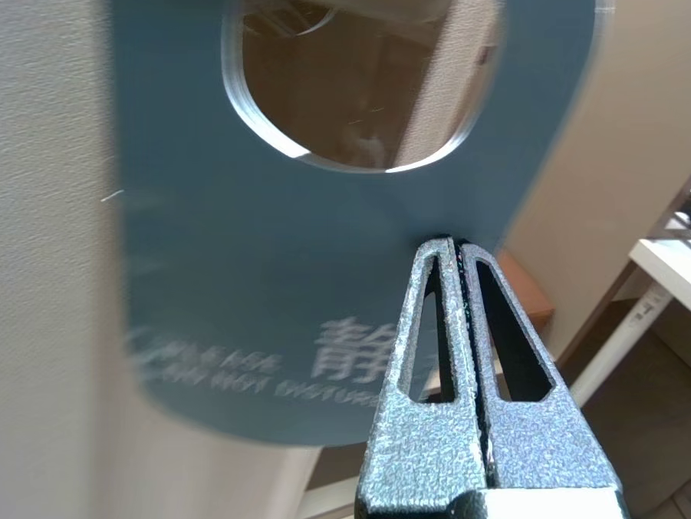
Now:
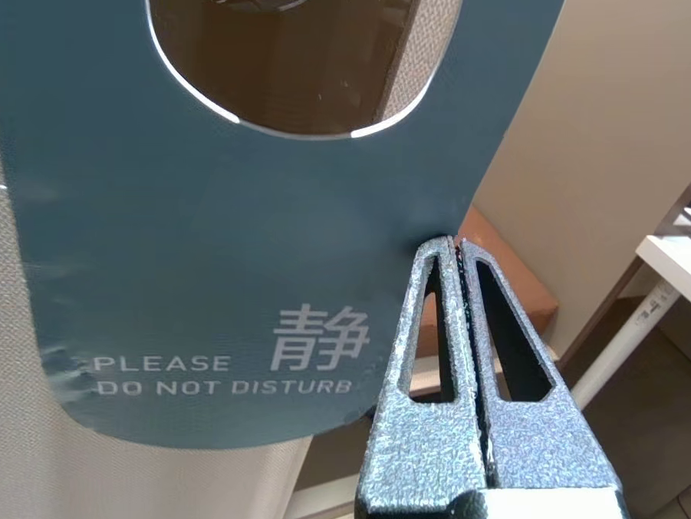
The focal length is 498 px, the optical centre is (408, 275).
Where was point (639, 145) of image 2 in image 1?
[632, 151]
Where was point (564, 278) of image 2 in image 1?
[560, 281]
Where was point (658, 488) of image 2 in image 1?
[653, 488]
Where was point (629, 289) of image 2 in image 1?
[623, 291]
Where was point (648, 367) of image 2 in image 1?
[642, 368]
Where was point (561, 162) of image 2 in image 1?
[556, 168]
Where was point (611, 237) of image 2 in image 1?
[606, 240]
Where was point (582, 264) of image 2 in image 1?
[577, 267]
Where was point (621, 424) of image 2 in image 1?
[616, 424]
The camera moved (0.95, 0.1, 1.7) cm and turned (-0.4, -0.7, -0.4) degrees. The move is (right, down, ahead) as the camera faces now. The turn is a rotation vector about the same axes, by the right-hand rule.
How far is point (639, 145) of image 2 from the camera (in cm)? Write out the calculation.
Match in image 1: (632, 151)
Lens distortion: small
With the camera's turn undone = (632, 151) rotated by (0.4, 0.7, 0.4) degrees = (641, 148)
Disparity in y = 148 - 145 = 3 px, too small to triangulate
Depth by eye ≈ 79.3 cm
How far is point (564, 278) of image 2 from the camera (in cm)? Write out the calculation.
Match in image 1: (560, 281)
Lens distortion: small
With the camera's turn undone = (560, 281) rotated by (0.4, 0.7, 0.4) degrees = (567, 279)
Disparity in x = 567 - 564 = 3 px, too small to triangulate
Depth by eye ≈ 93.9 cm
